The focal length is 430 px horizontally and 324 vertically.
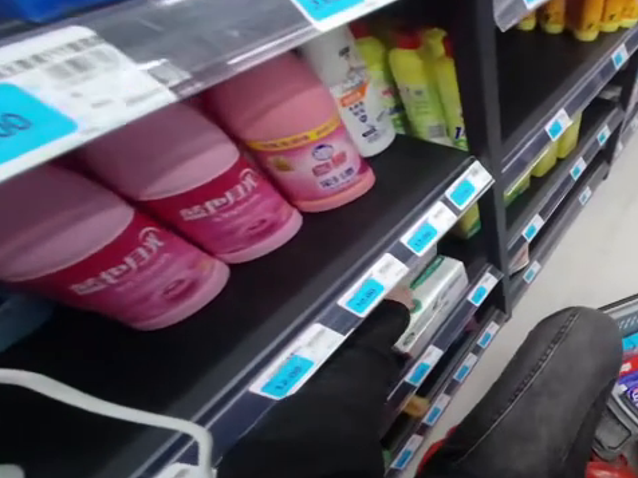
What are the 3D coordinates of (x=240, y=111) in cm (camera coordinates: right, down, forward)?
(-5.3, -13.2, 40.6)

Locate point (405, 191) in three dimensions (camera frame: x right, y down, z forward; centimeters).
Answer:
(9.4, -7.6, 53.4)

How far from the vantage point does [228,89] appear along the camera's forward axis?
15.85 inches

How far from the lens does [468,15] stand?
0.34m

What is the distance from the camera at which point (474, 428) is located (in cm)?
47.3

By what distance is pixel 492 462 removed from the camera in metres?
0.41

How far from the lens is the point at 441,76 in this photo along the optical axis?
1.504 feet

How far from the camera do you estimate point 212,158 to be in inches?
16.12

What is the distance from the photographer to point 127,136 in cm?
38.5

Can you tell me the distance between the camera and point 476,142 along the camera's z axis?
1.569 feet

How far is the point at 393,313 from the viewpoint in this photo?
533mm
